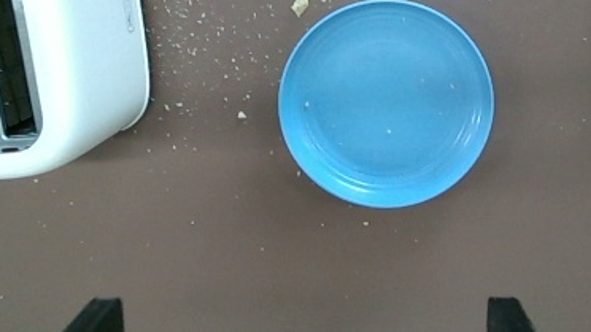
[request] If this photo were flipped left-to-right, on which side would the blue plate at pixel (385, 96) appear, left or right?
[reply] Left.
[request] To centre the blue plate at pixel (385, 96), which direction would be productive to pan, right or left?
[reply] Right.
